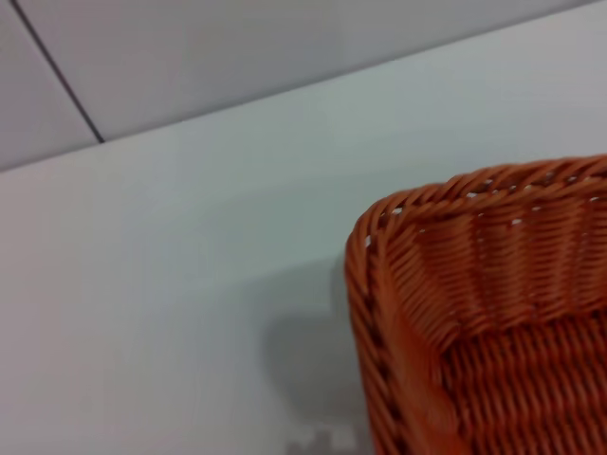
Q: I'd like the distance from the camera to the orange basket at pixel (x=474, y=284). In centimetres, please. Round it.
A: I'd estimate 32 centimetres.
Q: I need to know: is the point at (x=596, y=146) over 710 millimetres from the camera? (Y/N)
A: N
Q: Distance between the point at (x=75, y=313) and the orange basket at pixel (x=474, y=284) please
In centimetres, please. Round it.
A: Looks like 26 centimetres.
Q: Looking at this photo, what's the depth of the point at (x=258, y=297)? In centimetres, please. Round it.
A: About 39 centimetres from the camera.
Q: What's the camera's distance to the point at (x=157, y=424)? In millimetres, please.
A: Roughly 347 millimetres from the viewpoint.
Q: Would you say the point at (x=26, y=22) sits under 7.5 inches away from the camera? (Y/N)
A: N
